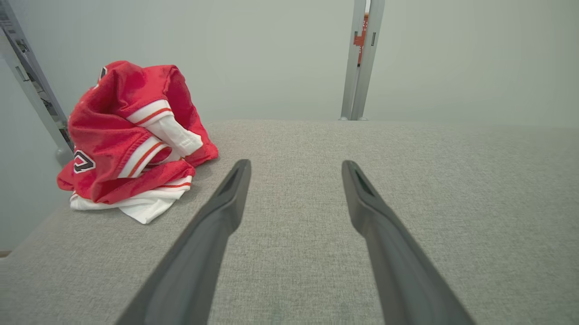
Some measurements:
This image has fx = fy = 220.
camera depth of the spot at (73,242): 21.2 cm
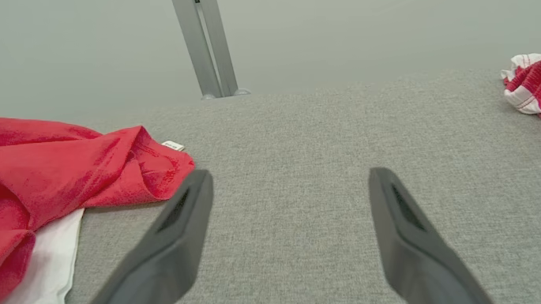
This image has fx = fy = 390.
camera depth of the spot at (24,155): 28.6 cm
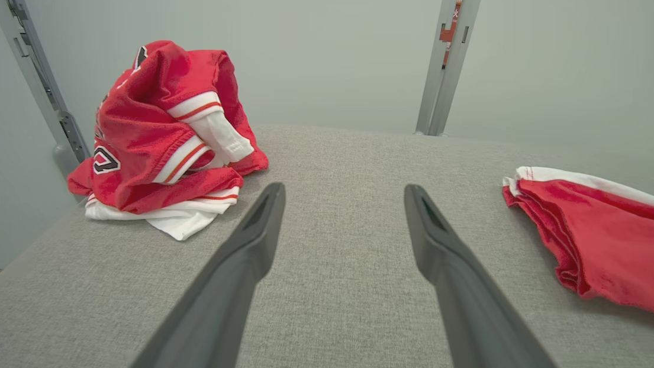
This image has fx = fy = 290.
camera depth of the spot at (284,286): 21.5 cm
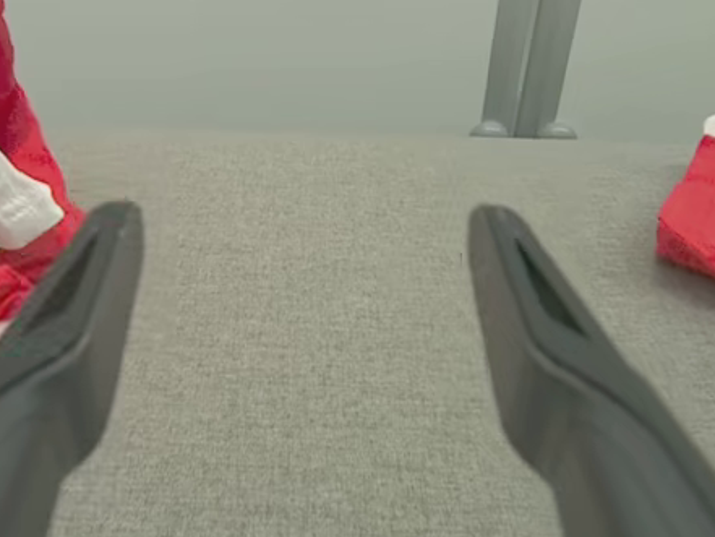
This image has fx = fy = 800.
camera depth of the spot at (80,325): 8.5 cm
